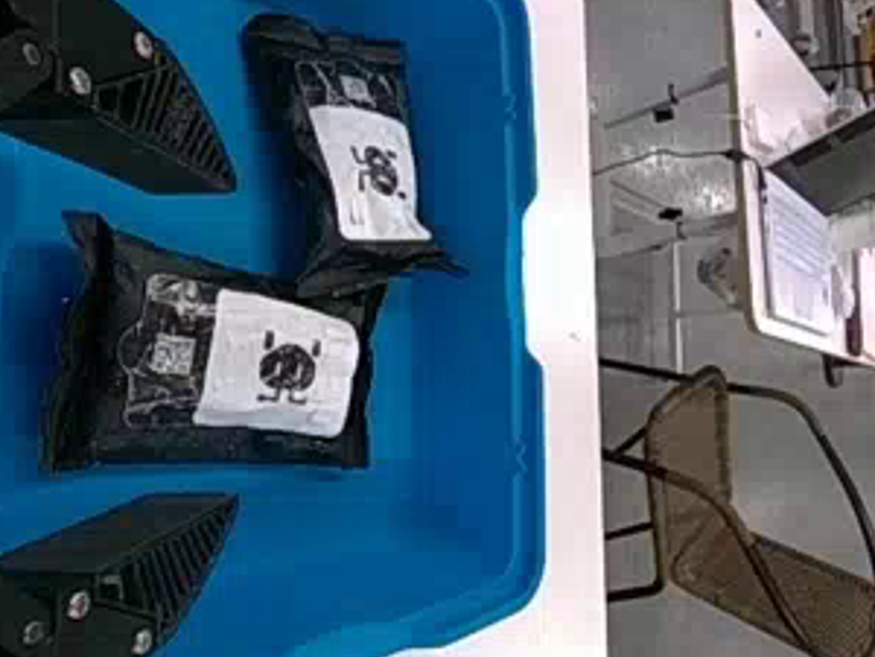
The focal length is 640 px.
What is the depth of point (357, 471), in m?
0.33
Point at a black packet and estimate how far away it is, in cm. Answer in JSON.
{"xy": [217, 375], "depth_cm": 24.2}
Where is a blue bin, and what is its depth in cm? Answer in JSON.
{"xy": [383, 556], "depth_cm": 31.8}
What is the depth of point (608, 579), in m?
1.92
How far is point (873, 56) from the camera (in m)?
5.24
